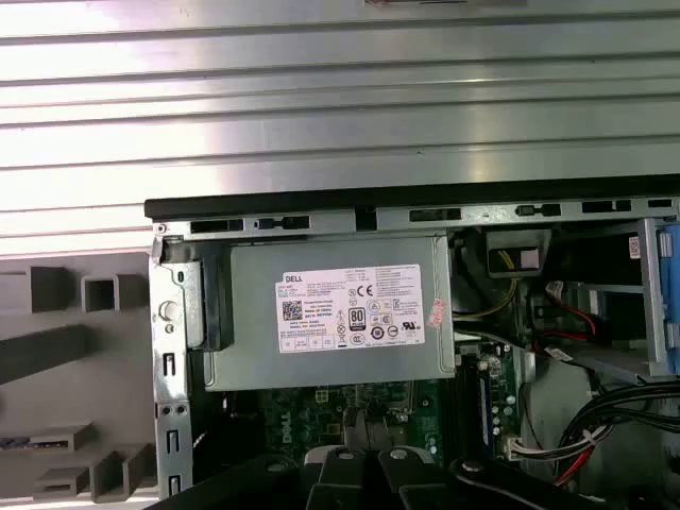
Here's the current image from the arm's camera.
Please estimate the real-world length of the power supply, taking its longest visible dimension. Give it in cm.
Roughly 11.4 cm.

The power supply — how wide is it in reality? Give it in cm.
About 7.7 cm.

